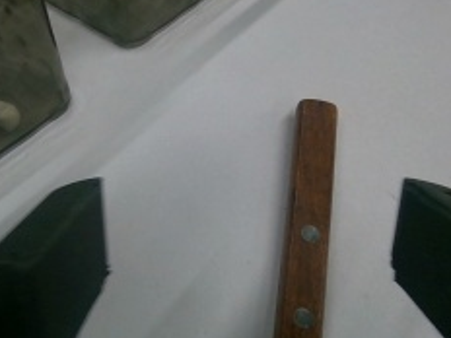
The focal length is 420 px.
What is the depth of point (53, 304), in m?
0.070
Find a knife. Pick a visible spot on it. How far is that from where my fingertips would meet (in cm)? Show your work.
Where the fingertips would meet: pixel (247, 204), depth ~ 11.4 cm
Knife: pixel (302, 286), depth ~ 12.8 cm
Ahead = object depth - fingertip depth = 12.8 - 11.4 = 1.4 cm
Right of the fingertips ~ 1.8 cm
Down from the fingertips ~ 2.6 cm
Total distance = sqrt(ahead**2 + right**2 + down**2) = sqrt(1.4**2 + 1.8**2 + 2.6**2) = 3.5 cm
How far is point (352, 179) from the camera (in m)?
0.164
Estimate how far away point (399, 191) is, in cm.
16.2
